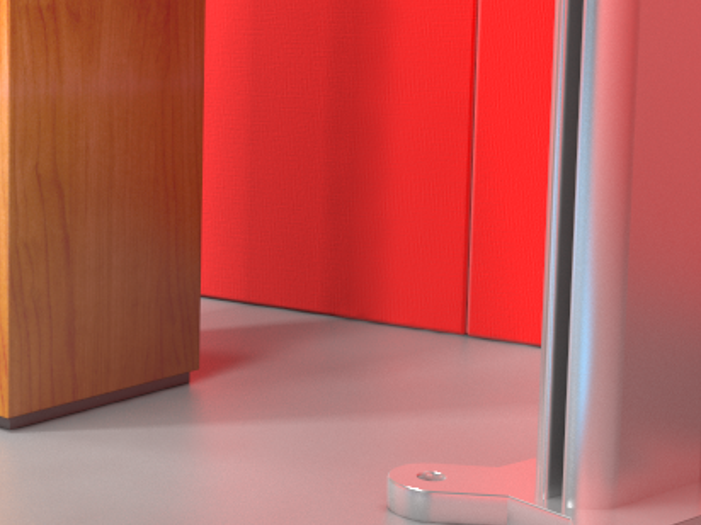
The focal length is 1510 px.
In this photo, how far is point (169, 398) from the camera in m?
1.34

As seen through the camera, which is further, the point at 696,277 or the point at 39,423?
the point at 39,423

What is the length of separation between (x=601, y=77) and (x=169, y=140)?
464mm

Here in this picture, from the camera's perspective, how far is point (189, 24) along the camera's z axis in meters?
1.32

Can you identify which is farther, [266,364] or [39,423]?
[266,364]

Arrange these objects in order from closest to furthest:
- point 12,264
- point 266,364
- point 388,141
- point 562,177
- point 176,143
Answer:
point 562,177, point 12,264, point 176,143, point 266,364, point 388,141

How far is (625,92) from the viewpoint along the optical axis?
3.24ft

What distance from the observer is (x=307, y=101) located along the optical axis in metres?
1.66

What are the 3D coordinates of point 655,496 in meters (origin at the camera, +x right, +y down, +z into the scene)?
(0.21, 0.16, 1.07)

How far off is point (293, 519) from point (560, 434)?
0.19 meters

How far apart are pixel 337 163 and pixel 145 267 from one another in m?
0.39

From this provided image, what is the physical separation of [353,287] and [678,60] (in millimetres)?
708

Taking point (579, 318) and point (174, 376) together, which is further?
point (174, 376)

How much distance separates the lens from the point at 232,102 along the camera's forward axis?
67.2 inches

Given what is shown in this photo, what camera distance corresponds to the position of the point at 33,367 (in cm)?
123

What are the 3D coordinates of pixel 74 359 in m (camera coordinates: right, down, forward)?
(-0.23, 0.08, 1.26)

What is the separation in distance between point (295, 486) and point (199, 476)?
72 millimetres

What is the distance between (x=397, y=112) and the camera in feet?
5.30

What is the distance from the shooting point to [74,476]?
44.0 inches

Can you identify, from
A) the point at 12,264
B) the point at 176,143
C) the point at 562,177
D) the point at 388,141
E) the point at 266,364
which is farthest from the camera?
the point at 388,141

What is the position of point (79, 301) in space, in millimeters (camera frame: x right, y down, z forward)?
(-227, 33, 1257)

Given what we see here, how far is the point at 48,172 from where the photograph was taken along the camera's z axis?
47.6 inches

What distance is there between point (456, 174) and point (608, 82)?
614 mm
